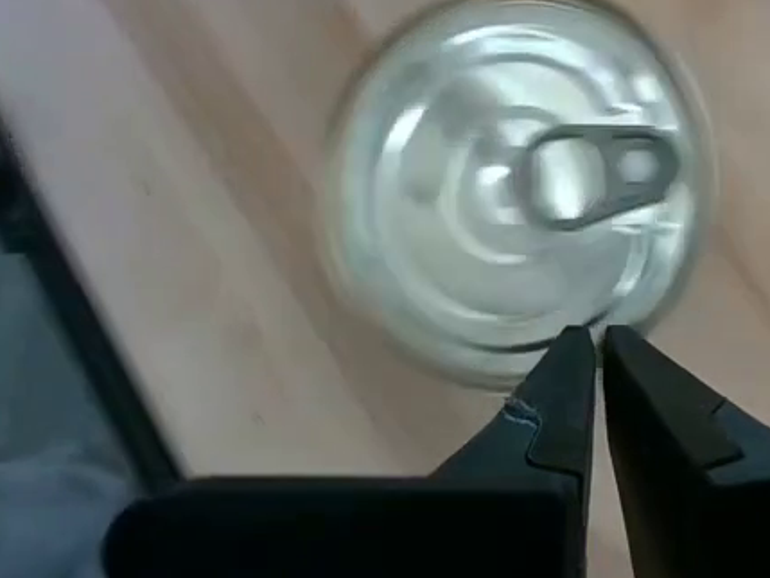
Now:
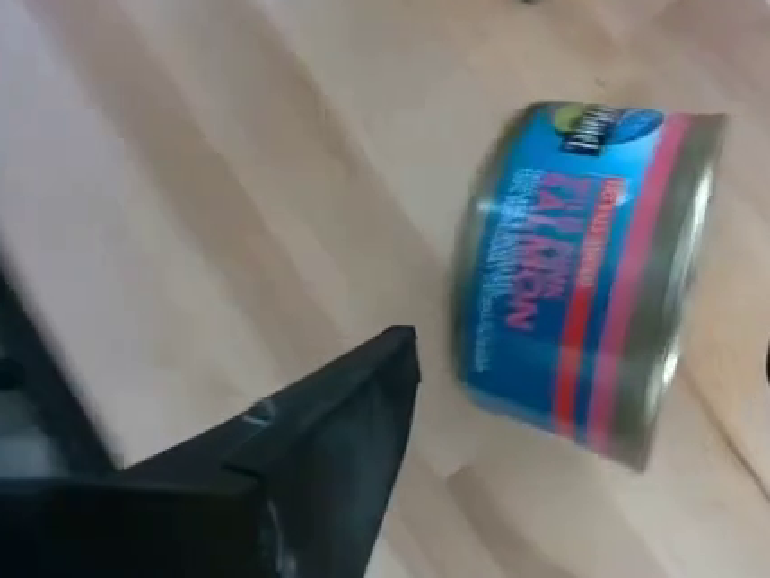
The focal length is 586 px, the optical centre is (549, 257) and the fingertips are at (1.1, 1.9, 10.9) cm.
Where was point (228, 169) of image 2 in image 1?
[235, 77]
